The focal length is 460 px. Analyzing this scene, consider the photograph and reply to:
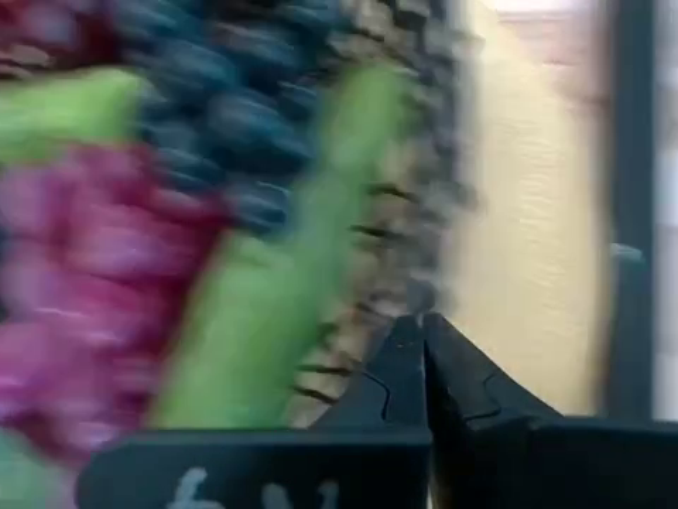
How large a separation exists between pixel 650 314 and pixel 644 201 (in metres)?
0.050

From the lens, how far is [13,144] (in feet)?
0.574

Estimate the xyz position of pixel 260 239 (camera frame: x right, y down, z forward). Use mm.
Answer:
(-24, -5, 146)

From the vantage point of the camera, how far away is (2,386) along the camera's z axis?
144 millimetres

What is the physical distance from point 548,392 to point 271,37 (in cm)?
17.4

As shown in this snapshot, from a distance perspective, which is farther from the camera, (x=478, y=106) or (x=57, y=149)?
(x=478, y=106)

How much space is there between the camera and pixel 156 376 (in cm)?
14.1

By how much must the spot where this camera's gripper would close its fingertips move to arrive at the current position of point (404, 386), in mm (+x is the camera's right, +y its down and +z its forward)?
(-7, 0, -39)

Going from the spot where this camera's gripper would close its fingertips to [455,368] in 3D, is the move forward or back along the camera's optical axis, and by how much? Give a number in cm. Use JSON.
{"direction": "back", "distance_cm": 3.3}

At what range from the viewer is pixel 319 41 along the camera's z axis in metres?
0.161

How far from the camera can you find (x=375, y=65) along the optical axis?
0.170 metres

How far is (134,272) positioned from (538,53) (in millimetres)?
201

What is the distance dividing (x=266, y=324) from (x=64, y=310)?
0.064 metres

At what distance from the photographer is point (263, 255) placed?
14.4 centimetres

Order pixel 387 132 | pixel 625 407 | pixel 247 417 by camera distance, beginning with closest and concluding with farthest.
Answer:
pixel 247 417 → pixel 387 132 → pixel 625 407

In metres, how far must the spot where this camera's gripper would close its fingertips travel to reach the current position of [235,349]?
0.056

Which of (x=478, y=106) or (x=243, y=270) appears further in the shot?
(x=478, y=106)

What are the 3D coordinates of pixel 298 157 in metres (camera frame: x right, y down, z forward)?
(-0.013, -0.031, 0.149)

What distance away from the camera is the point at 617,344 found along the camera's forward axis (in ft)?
0.625

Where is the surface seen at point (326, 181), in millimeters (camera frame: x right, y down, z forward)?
(-4, -24, 152)

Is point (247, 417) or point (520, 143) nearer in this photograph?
point (247, 417)

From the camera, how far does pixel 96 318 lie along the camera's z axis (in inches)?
5.68

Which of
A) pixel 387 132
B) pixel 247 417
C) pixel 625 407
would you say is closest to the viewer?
pixel 247 417

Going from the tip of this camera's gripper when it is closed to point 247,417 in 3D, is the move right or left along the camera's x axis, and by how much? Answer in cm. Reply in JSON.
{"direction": "left", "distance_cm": 4.4}

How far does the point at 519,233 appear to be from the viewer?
7.78 inches

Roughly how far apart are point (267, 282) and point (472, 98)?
133mm

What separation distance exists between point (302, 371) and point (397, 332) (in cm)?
5.9
